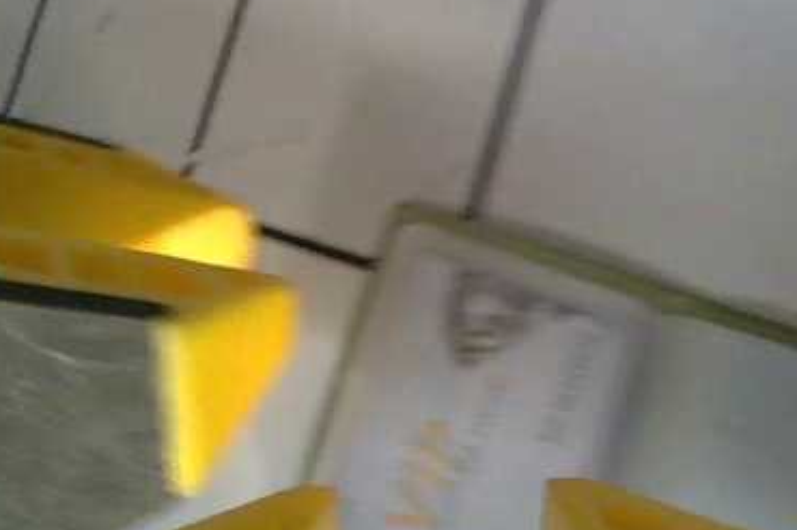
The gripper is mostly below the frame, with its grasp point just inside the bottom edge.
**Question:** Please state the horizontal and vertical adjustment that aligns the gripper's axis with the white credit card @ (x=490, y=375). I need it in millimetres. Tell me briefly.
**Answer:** It's 14 mm right and 47 mm down.

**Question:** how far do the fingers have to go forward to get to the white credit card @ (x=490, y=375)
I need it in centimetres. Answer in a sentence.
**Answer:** The axial distance from the jaws to the white credit card @ (x=490, y=375) is 8.9 cm.

